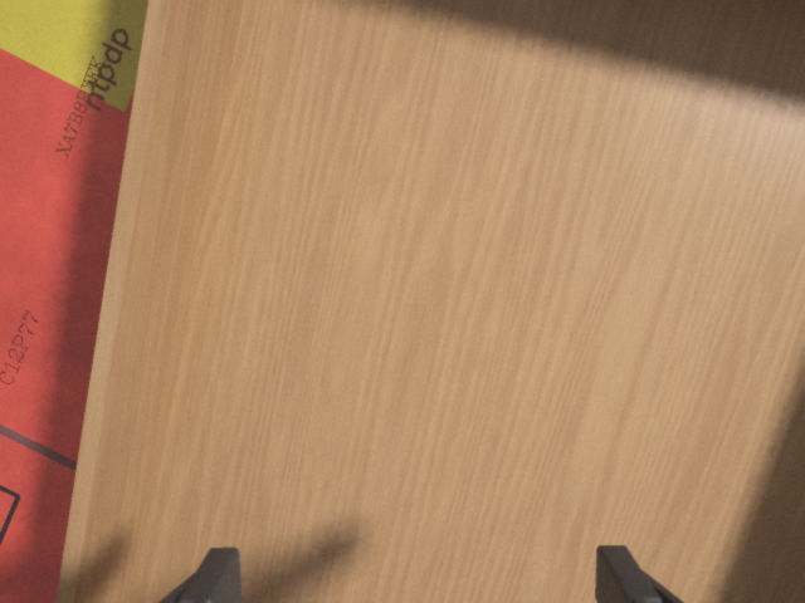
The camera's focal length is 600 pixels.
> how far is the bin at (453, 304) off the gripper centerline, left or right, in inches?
Probably 0.5 inches to the right.
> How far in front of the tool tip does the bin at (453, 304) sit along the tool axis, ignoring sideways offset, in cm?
About 7.5 centimetres.
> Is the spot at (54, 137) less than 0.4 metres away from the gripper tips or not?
Yes
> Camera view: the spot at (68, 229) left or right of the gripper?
Left.
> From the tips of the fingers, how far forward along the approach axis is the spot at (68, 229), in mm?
82 millimetres ahead.
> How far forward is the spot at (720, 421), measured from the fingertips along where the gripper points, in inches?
About 2.9 inches along the axis.
